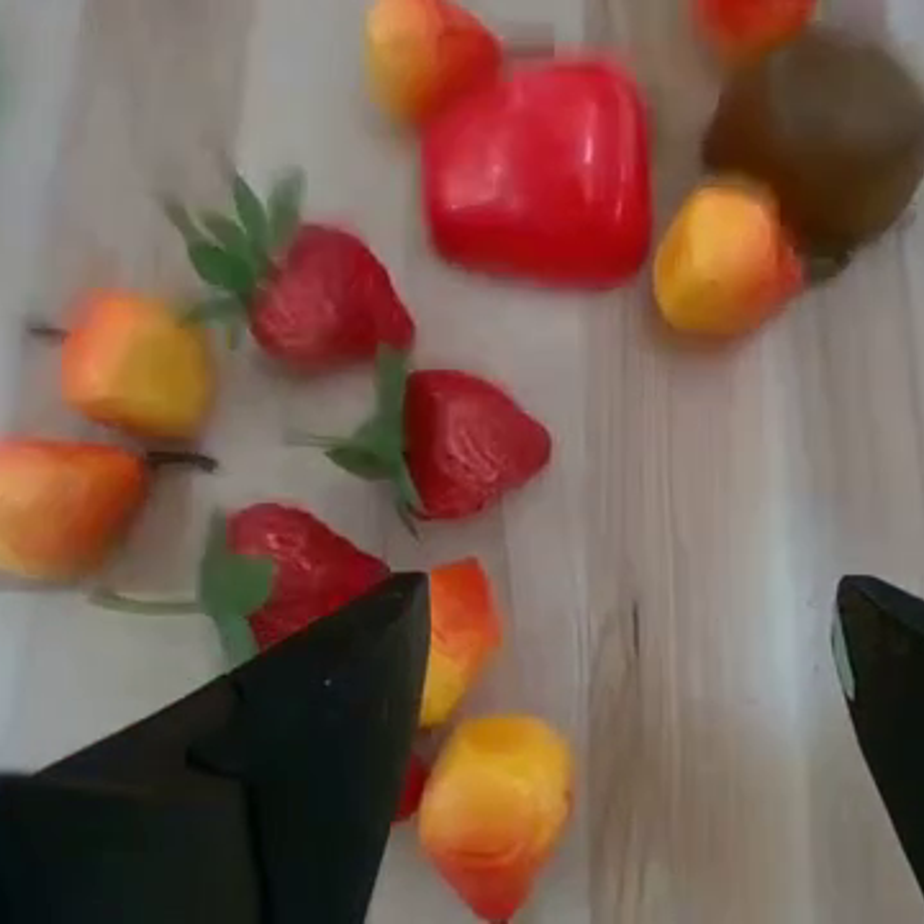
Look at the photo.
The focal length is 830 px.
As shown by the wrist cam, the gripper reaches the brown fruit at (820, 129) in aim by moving up.
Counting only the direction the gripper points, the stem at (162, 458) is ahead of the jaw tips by 0.077 m.
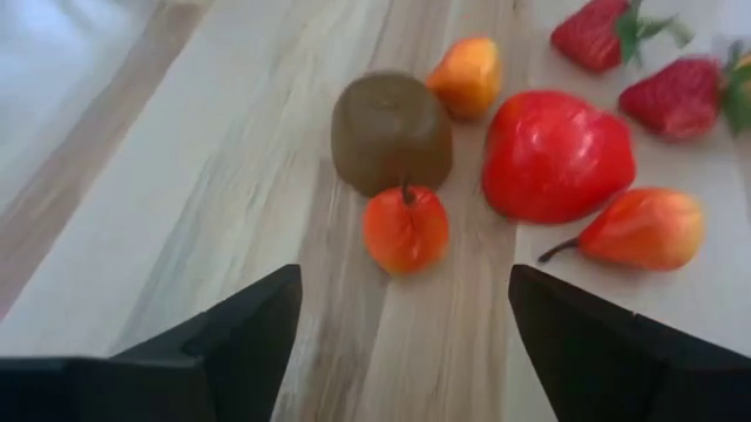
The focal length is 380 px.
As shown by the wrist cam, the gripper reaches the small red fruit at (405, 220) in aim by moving up.
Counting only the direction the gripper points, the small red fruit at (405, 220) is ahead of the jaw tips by 0.019 m.
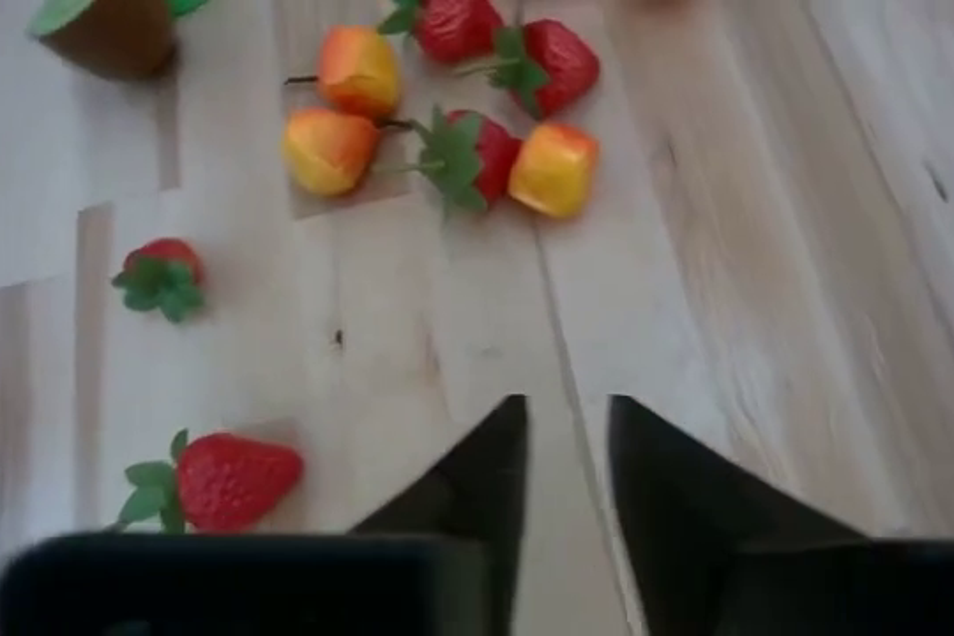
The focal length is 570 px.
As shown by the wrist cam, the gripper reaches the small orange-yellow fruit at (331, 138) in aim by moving up.
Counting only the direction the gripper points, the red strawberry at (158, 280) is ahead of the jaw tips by 0.092 m.
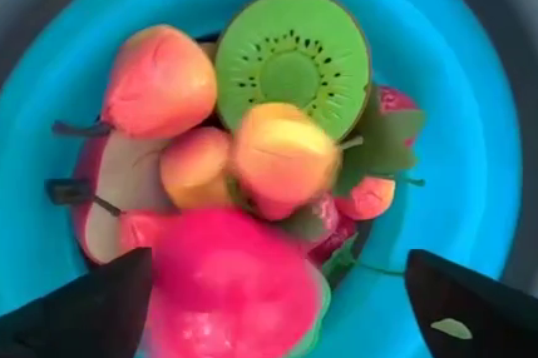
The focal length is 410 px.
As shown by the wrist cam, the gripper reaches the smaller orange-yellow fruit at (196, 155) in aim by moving up.
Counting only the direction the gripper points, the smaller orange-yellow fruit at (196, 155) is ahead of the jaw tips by 0.024 m.
